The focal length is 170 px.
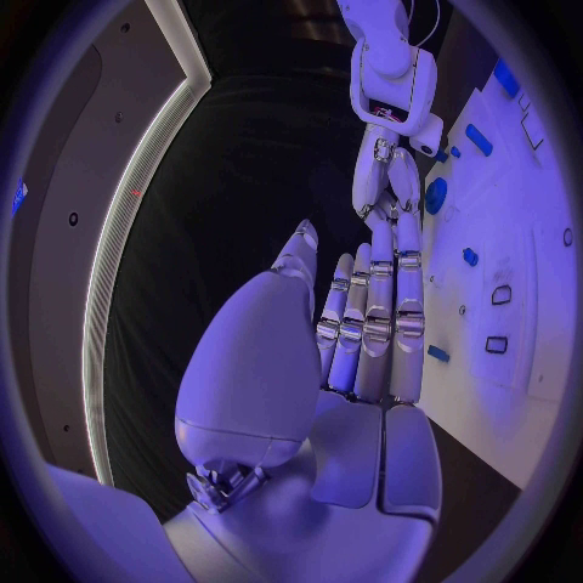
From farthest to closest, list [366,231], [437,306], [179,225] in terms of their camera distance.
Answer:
[179,225], [366,231], [437,306]

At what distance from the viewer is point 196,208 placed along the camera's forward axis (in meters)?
0.707

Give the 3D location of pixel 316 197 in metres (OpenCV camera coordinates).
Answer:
(0.088, -0.303, 0.620)

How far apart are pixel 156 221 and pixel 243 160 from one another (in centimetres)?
61.8

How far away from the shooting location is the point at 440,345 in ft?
0.512

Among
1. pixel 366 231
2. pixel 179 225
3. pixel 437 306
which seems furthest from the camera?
pixel 179 225

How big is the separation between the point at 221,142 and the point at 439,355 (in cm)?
110.5

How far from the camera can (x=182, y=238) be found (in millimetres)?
700

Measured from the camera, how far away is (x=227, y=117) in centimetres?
75.9

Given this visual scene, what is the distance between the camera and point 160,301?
0.679 metres

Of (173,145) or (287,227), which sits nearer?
(287,227)

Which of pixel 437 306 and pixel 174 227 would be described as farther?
pixel 174 227

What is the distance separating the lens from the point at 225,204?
677mm

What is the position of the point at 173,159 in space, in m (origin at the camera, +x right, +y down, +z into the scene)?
(-0.837, -0.730, 0.814)

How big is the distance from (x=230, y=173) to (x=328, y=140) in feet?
1.600

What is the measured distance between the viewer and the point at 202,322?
24.96 inches

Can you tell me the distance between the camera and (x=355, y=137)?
0.627 m

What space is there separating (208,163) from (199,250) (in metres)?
0.422

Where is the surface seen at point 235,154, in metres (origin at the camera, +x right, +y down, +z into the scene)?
(-0.304, -0.562, 0.704)

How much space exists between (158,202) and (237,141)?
0.594 m

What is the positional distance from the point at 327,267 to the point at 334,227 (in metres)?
0.130

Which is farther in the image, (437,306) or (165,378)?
(165,378)

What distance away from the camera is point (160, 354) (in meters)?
0.643
